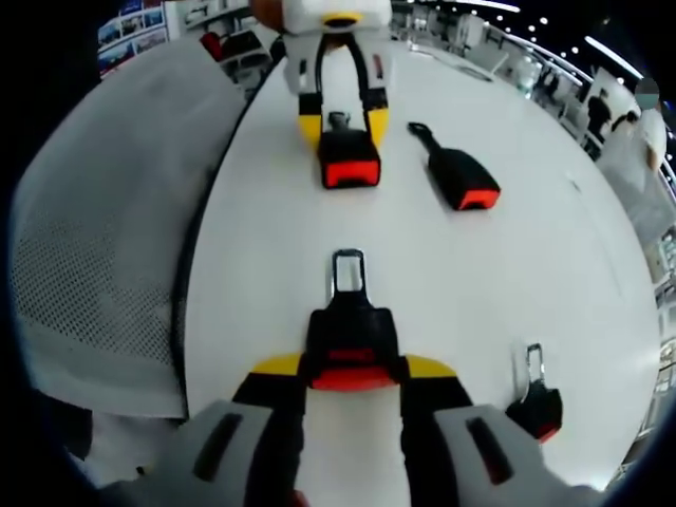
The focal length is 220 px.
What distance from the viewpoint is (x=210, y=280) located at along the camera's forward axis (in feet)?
0.485

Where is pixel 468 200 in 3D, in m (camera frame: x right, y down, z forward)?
(0.107, -0.051, 0.169)

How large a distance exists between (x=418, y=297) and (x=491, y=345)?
7.1 centimetres

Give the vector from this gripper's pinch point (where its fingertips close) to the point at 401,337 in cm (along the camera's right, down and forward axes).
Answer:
(3.2, -1.0, 1.0)

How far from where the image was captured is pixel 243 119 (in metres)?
0.262

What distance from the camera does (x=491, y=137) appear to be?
27.2cm

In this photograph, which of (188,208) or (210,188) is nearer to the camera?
(188,208)

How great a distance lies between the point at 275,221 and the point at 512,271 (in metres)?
0.212

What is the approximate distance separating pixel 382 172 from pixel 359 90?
87 millimetres

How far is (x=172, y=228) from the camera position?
0.514 ft

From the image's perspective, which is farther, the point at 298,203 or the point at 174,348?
the point at 298,203

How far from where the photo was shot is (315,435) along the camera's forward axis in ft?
0.341

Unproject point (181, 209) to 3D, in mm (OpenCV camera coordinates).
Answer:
(-158, -47, 168)

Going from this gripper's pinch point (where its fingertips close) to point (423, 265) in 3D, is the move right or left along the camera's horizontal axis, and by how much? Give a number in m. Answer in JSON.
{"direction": "right", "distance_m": 0.054}

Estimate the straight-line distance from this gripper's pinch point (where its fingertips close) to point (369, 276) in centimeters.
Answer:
5.9

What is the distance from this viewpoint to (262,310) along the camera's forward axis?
0.140 meters

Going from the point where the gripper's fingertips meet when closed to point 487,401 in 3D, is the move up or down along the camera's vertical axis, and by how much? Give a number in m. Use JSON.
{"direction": "down", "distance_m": 0.041}

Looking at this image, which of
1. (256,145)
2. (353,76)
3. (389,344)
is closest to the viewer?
(389,344)

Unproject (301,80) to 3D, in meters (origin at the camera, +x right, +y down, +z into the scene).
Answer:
(-0.038, -0.154, 0.146)

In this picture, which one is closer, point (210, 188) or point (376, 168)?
point (376, 168)

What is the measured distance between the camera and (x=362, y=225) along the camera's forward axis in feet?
0.571

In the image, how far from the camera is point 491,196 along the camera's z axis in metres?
0.168

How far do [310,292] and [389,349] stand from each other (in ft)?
0.215

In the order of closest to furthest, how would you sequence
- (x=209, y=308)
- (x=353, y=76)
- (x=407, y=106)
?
(x=209, y=308)
(x=407, y=106)
(x=353, y=76)

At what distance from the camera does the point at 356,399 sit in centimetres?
11.6

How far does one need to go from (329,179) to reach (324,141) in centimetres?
4.1

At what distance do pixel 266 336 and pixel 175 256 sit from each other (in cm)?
11.4
